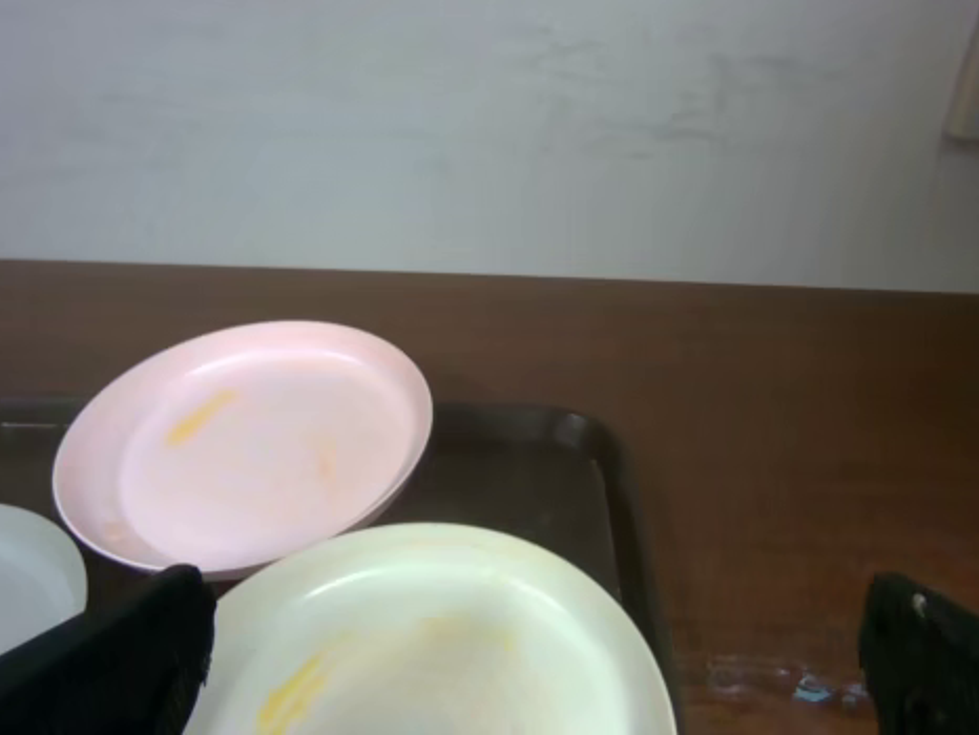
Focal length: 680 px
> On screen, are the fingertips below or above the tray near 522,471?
below
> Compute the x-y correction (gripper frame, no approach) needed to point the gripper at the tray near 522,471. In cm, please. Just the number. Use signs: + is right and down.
[-0.7, 14.9]
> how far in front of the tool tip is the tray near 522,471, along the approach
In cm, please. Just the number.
25.1
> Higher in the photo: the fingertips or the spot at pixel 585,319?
the spot at pixel 585,319
